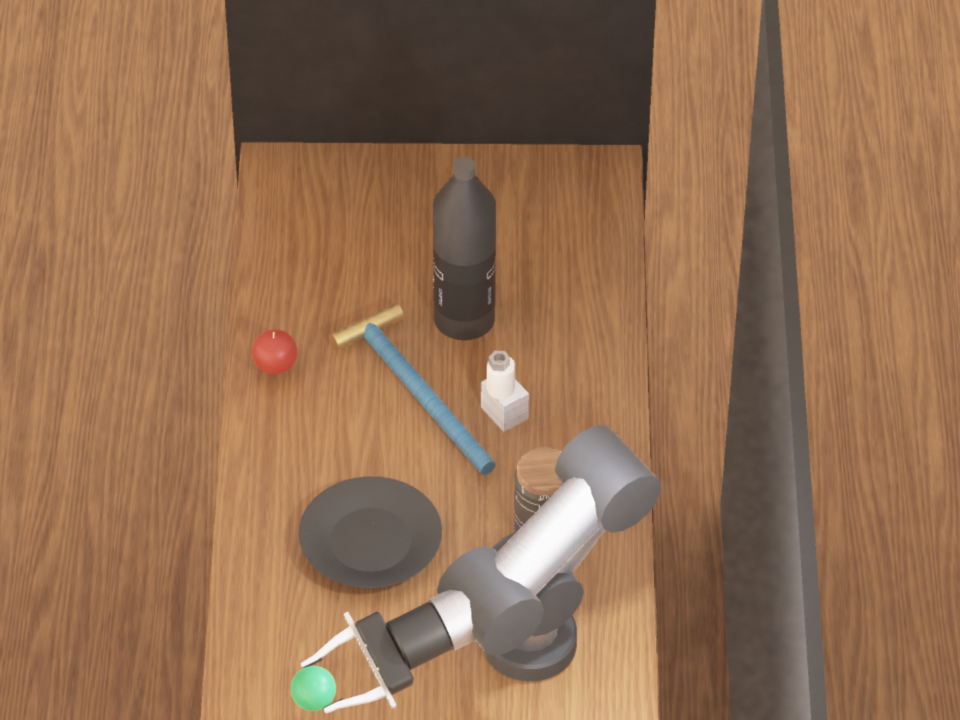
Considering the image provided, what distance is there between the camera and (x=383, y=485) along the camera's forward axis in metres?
4.975

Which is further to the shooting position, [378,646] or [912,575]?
[912,575]

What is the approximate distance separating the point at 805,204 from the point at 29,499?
151.5cm

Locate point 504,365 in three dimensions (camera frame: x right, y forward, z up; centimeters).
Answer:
(3.4, 498.7, -0.8)

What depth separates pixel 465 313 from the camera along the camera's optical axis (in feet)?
16.844

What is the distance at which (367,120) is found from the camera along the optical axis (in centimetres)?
540.4

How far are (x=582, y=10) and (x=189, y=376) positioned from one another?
1347 millimetres

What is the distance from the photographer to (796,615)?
457.6cm

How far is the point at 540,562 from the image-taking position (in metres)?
4.595

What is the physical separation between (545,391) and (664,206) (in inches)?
59.22

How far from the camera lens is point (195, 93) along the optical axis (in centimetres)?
675.3

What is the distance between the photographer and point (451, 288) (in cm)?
510.1

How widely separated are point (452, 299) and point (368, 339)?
13.8cm

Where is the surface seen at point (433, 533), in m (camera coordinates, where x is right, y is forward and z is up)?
(-0.063, 4.919, -0.235)

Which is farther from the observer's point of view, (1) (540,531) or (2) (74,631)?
(2) (74,631)

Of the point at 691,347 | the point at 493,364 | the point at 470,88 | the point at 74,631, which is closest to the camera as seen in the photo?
the point at 493,364

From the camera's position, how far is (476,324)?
16.918 feet
